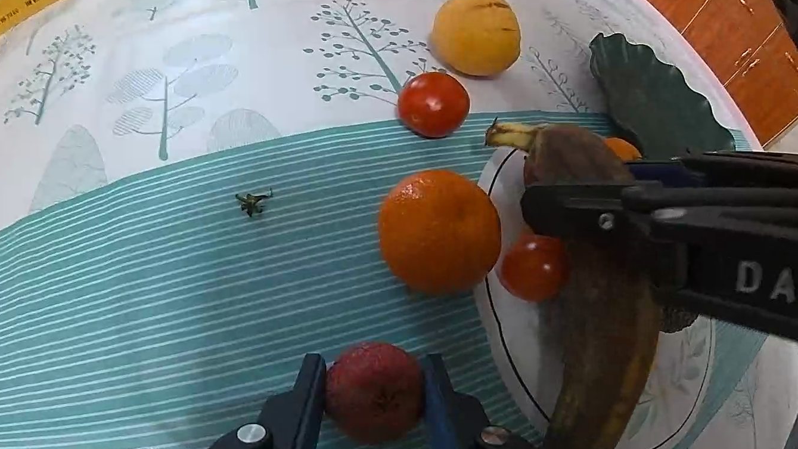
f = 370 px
Does the tangerine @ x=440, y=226 span more than 7.6 cm in width? (yes/no)
no
Left or right: which way does the tangerine travel to reach the long brown fruit @ x=612, y=315 in this shot?
right
left or right: which way does the small red fruit @ x=376, y=381 go to reach the long brown fruit @ x=612, y=315?
right
The tomato @ x=433, y=99 stays where it is. Does the long brown fruit @ x=612, y=315 need to move up or down in the image to get there?
up
If someone slid the tangerine over to the small red fruit @ x=376, y=381, would it travel up or down in the frame?
down
which way does the tomato @ x=433, y=99 need to move to get to the long brown fruit @ x=612, y=315? left or right?
right
in terms of distance from the camera, is the small red fruit @ x=376, y=381 farther or closer than the tomato @ x=433, y=99?
closer
If a person carried the long brown fruit @ x=612, y=315 to the tomato @ x=433, y=99, would they be moving it farther from the camera or closer to the camera?
farther
